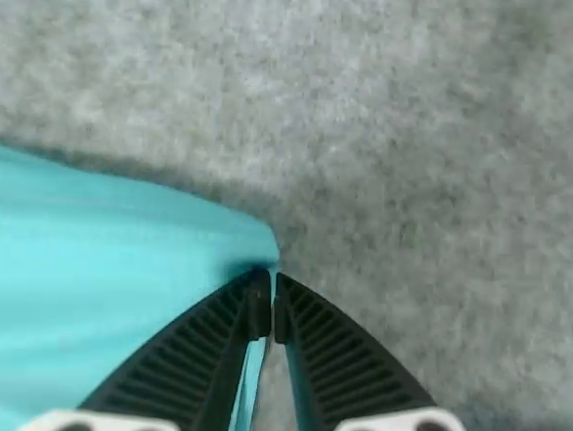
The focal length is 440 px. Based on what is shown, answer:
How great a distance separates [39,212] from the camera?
0.395 feet

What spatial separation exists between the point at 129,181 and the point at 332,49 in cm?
6.5

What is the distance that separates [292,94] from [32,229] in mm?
79

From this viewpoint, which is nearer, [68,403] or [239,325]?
[239,325]

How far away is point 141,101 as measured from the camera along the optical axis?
118 mm

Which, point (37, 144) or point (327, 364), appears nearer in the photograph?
point (327, 364)

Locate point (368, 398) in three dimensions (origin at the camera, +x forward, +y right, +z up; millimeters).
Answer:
(83, 15, -34)

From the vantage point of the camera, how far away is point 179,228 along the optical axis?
0.408 feet

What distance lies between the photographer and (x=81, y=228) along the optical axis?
122 millimetres

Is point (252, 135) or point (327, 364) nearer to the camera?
point (327, 364)

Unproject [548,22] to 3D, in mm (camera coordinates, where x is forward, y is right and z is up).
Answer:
(118, 71, 53)

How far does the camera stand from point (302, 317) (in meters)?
0.109

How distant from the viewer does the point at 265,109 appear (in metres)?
0.120

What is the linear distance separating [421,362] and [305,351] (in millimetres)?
60

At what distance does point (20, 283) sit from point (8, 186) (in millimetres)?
27

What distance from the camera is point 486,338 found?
0.139m

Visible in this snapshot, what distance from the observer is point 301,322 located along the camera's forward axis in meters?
0.108

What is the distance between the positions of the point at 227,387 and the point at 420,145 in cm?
8.1

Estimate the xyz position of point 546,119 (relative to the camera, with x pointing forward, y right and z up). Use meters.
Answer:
(0.124, 0.074, 0.028)

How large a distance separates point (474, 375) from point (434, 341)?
0.019 metres

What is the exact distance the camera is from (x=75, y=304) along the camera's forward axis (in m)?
0.127
